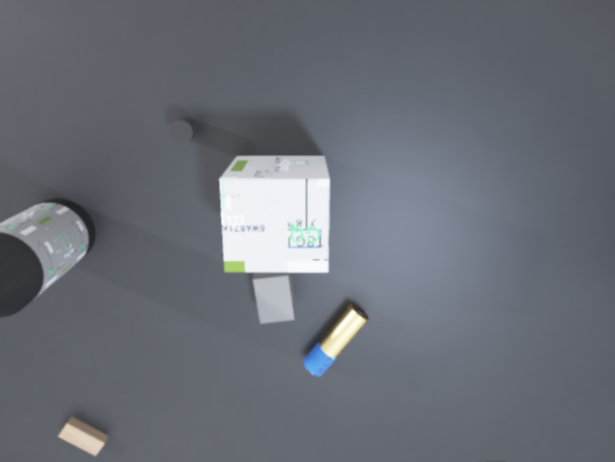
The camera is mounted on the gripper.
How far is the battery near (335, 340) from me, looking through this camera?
Roughly 431 mm
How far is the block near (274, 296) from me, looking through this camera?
Roughly 407 mm
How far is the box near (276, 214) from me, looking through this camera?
Roughly 323 mm
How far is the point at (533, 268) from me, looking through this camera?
Roughly 433 mm
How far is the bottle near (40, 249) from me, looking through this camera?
Roughly 337 mm
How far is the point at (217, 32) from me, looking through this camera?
Roughly 371 mm
